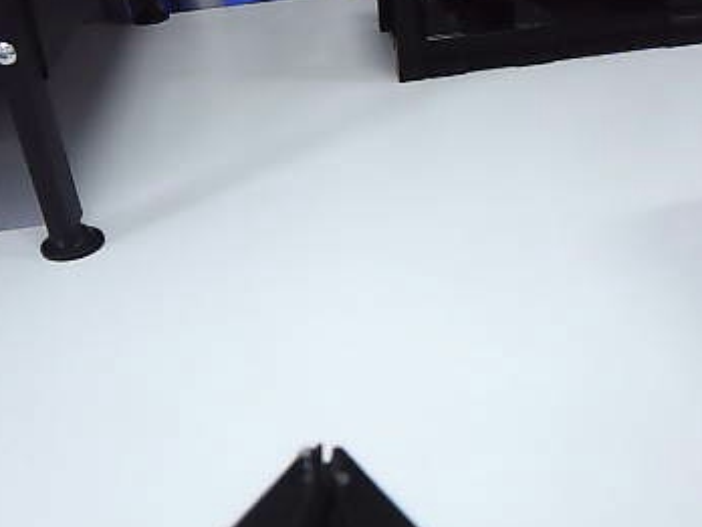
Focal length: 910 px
Q: which is deeper point (420, 101) or the black stand near (25, 71)
(1) the black stand near (25, 71)
(2) point (420, 101)
A: (2) point (420, 101)
Q: Could you estimate how far point (539, 279) is from the camera?
(1) 364 mm
(2) 519 mm
A: (1) 364 mm
Q: What depth would a depth sensor at the camera report for point (547, 380)?
(1) 476 mm
(2) 311 mm
(3) 203 mm
A: (2) 311 mm
Q: distance camera point (97, 481)
(1) 450 mm
(2) 288 mm
A: (2) 288 mm
Q: Quick one: depth of point (164, 194)?
(1) 278 mm
(2) 169 mm
(3) 459 mm
(4) 102 mm
A: (3) 459 mm
Q: distance point (273, 427) and the black stand near (25, 71)
(1) 179 mm
(2) 354 mm
A: (1) 179 mm
Q: Any idea how far point (390, 493) is from point (97, 481)?
(1) 156 mm
(2) 259 mm
(3) 94 mm
A: (3) 94 mm
Q: How far is point (390, 493) from me, looking through this camera?
(1) 272 mm
(2) 130 mm
(3) 571 mm
A: (1) 272 mm
